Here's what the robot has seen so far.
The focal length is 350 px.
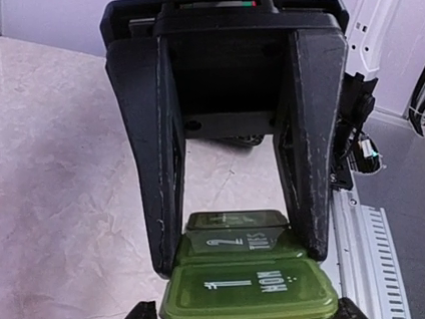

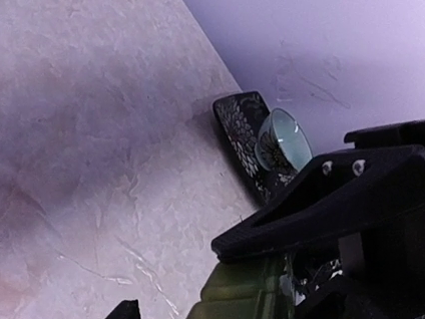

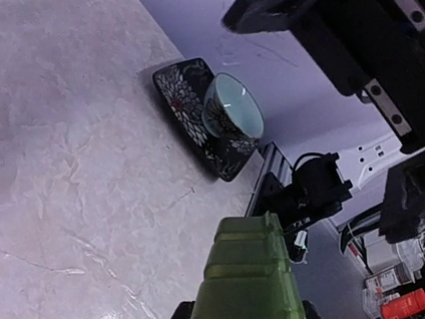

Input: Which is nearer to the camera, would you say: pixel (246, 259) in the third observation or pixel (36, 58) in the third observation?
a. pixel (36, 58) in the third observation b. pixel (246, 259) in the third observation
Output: b.
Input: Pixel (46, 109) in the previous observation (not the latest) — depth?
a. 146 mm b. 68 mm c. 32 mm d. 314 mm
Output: d.
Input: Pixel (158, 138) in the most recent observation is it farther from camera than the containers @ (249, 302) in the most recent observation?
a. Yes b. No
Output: a.
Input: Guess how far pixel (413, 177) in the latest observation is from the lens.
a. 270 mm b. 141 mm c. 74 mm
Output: b.
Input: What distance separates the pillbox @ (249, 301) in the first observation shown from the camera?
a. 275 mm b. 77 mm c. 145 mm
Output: b.
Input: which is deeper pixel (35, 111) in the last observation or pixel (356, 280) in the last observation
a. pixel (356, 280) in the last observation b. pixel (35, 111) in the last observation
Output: a.
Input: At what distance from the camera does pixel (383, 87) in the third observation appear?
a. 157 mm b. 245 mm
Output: a.
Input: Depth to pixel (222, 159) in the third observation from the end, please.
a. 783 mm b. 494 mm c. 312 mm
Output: b.
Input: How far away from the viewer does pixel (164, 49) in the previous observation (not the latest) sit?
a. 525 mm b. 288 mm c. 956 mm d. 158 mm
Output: a.
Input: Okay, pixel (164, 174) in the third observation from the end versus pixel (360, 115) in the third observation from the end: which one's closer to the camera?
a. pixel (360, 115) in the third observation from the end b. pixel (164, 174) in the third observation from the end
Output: b.
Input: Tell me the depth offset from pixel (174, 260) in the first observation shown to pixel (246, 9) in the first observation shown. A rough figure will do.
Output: 21 mm
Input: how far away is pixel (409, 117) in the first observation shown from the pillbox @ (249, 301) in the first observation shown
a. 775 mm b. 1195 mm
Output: a.
